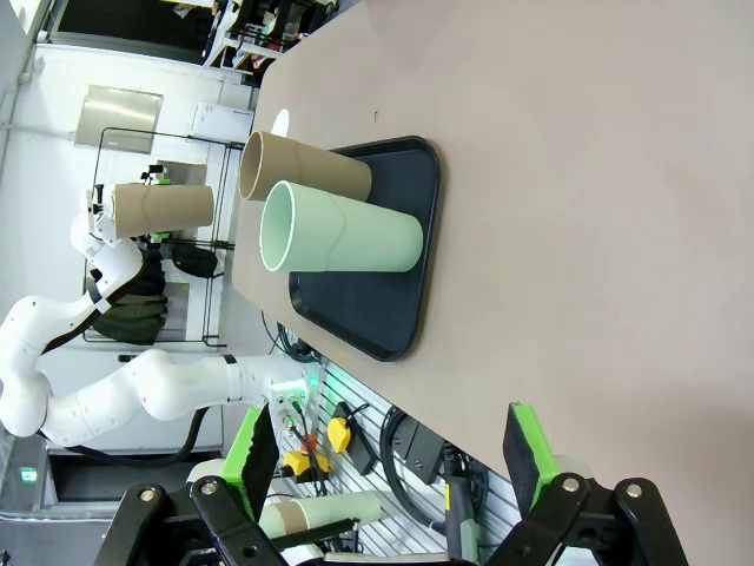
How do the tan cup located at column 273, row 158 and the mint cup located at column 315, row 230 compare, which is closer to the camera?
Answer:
the mint cup
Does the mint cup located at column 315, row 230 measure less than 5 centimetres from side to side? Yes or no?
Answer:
no
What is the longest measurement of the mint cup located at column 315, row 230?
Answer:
17.2 centimetres
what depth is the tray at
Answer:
54.5 centimetres
